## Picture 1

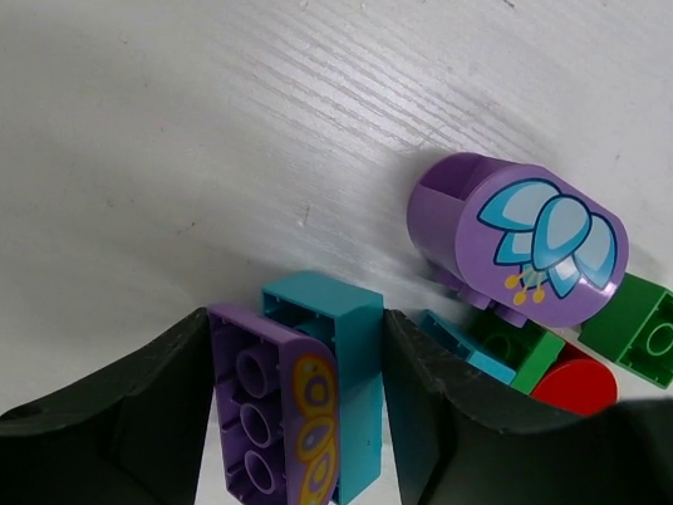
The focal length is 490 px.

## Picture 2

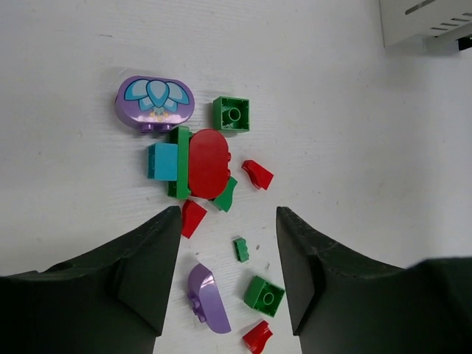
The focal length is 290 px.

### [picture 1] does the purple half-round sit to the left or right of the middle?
right

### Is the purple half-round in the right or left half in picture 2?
left

